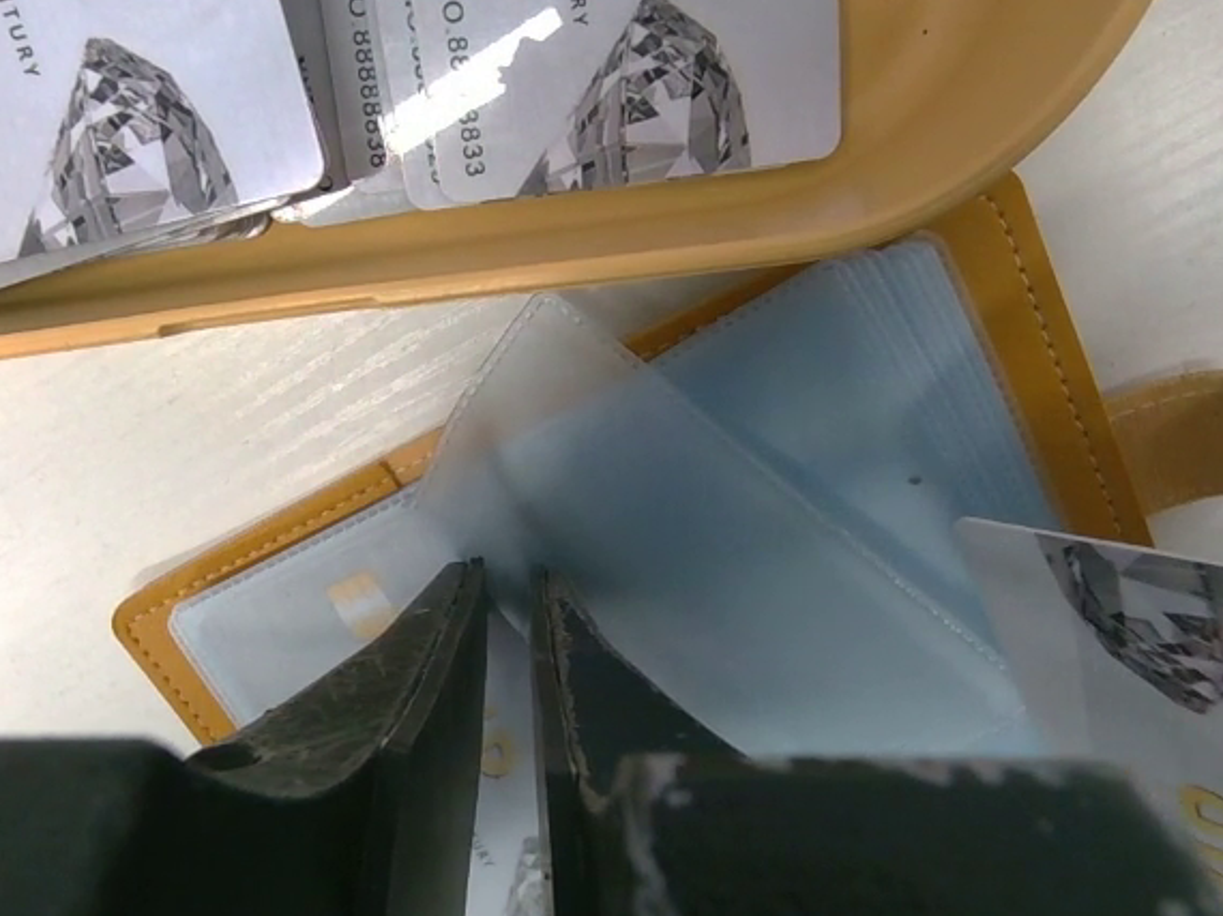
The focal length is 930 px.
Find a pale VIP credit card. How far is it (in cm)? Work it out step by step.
Position in the image: (631, 69)
Endpoints: (425, 76), (840, 76)
Size in pixels = 840 - 425 = 415 px
Actual size ≈ 5.5 cm
Distance = focal length × actual size / size in pixels = 930 × 5.5 / 415 = 12.3 cm
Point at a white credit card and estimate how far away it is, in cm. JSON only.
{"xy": [82, 78], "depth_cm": 11.4}
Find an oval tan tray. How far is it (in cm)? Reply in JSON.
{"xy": [985, 31], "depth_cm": 11.4}
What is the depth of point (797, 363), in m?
0.134
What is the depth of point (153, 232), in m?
0.123
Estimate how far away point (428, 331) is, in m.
0.145
